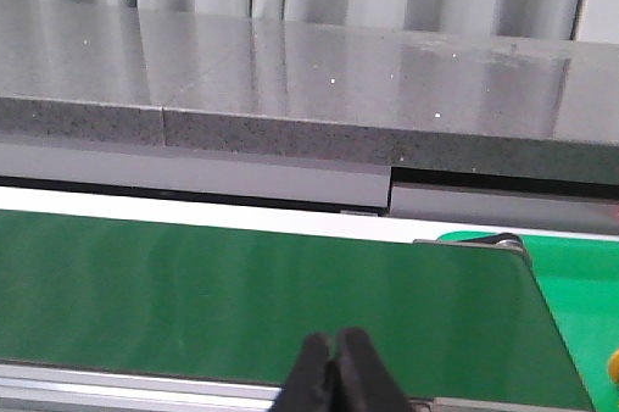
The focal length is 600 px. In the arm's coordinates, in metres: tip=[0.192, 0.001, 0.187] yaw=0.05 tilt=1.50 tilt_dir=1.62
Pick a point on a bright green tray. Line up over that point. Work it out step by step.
Bright green tray: pixel (615, 294)
Going straight down, the gripper lands: below the picture
Offset right in the picture ~ 0.227 m
Offset up in the picture ~ 0.325 m
Picture right, in the arm's axes = (cos(yaw), sin(yaw)) = (cos(0.05), sin(0.05)) = (0.999, 0.050)
Picture up, in the arm's axes = (-sin(yaw), cos(yaw)) = (-0.050, 0.999)
Move = offset right * picture right + offset up * picture up = 0.227 * (0.999, 0.050) + 0.325 * (-0.050, 0.999) = (0.211, 0.336) m
New position = tip + move = (0.192, 0.001) + (0.211, 0.336) = (0.403, 0.337) m
Distance to move = sqrt(0.211**2 + 0.336**2) = 0.397 m
Lined up to begin with (within 0.02 m)? 0.397 >= 0.02, so no
